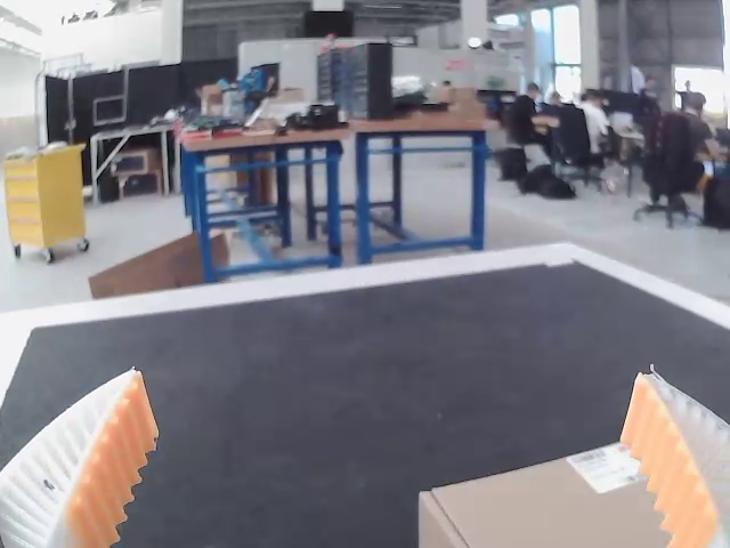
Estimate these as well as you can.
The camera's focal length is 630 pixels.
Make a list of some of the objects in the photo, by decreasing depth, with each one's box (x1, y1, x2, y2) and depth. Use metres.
1. black backpack: [498, 147, 527, 180], 6.819 m
2. black backpack: [518, 164, 576, 200], 6.548 m
3. grey metal table: [90, 124, 179, 206], 6.546 m
4. black office chair: [554, 105, 603, 190], 6.287 m
5. black office chair: [634, 112, 704, 228], 5.324 m
6. yellow tool cabinet: [5, 146, 89, 263], 4.105 m
7. blue metal workbench: [181, 131, 344, 283], 3.829 m
8. brown cardboard box: [449, 88, 486, 120], 3.495 m
9. brown cardboard box: [430, 84, 455, 104], 3.479 m
10. blue metal workbench: [307, 119, 488, 264], 3.237 m
11. brown cardboard box: [89, 234, 229, 299], 2.999 m
12. black storage cabinet: [342, 43, 394, 120], 2.982 m
13. brown cardboard box: [419, 459, 671, 548], 0.329 m

